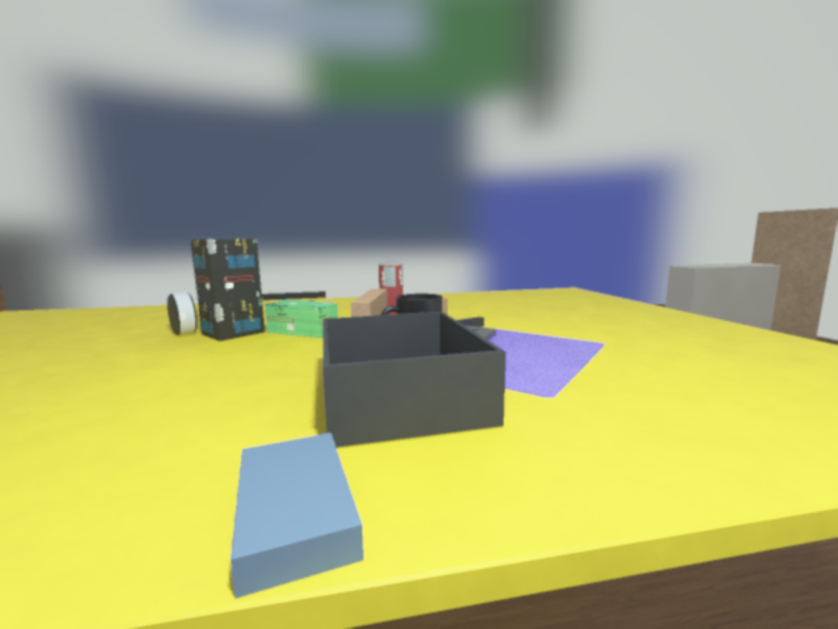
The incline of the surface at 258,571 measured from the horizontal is 90 degrees.
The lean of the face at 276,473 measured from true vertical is 90 degrees.
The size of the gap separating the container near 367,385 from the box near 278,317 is 0.207 m.
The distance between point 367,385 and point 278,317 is 0.500 m.
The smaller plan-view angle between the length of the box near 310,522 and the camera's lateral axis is 69 degrees.
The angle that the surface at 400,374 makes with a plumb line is 0 degrees.
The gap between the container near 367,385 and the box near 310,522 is 0.017 m.
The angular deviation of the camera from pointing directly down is 79 degrees.
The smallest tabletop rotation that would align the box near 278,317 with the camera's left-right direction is 23 degrees.
